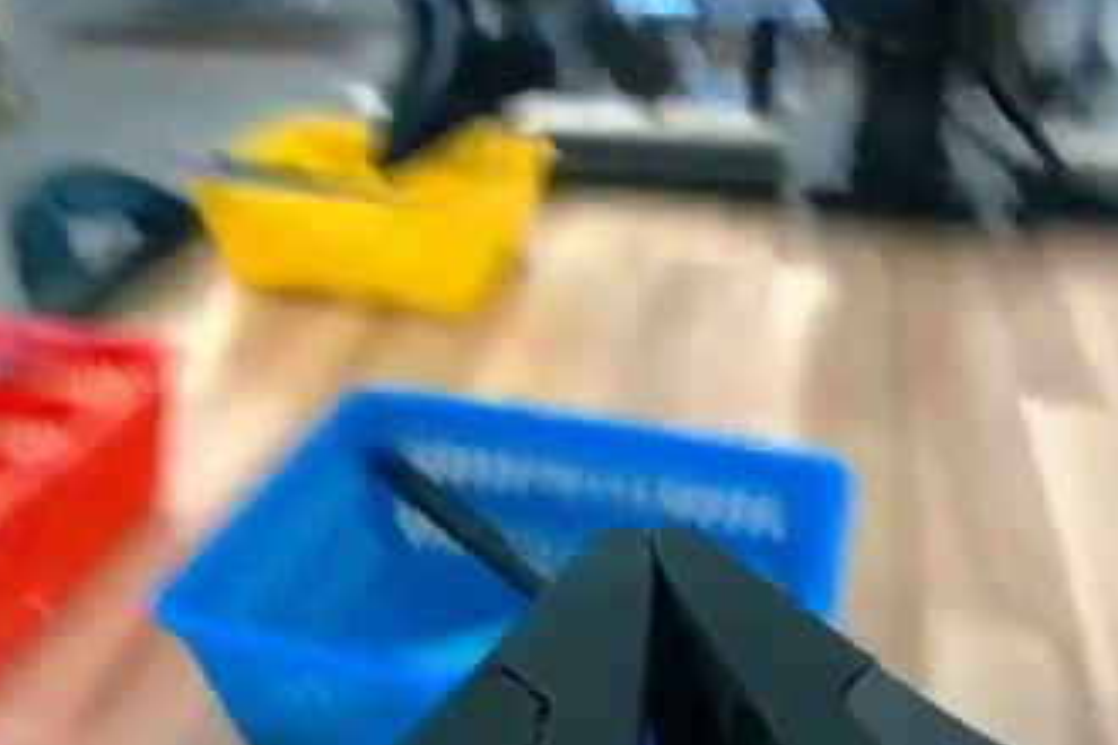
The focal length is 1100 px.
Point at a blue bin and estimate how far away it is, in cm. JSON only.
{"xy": [333, 611], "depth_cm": 32.0}
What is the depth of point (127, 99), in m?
3.858
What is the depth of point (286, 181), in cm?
52.9
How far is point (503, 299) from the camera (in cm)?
52.9
